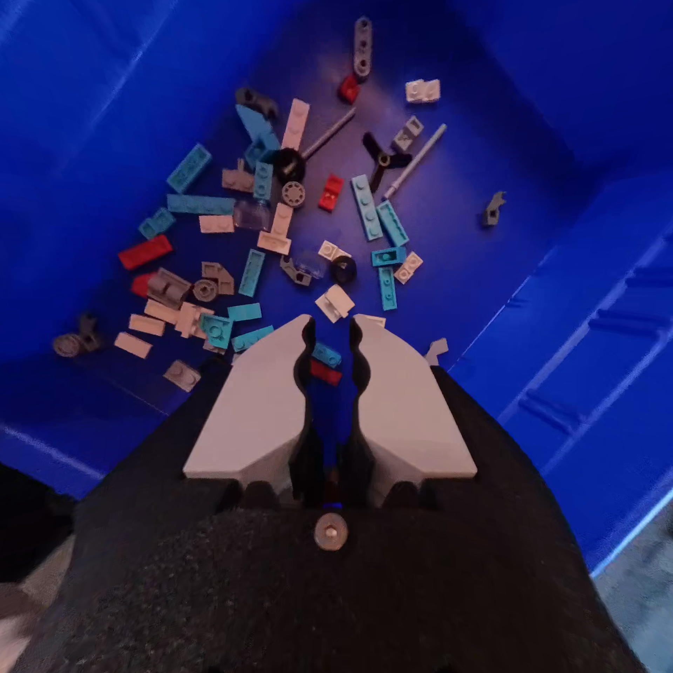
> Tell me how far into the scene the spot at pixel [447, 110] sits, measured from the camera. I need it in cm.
approximately 14.8 cm
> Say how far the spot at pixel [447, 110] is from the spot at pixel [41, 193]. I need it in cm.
approximately 18.0 cm
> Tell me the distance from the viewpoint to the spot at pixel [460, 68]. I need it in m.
approximately 0.145 m
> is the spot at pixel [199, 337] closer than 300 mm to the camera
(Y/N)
Y
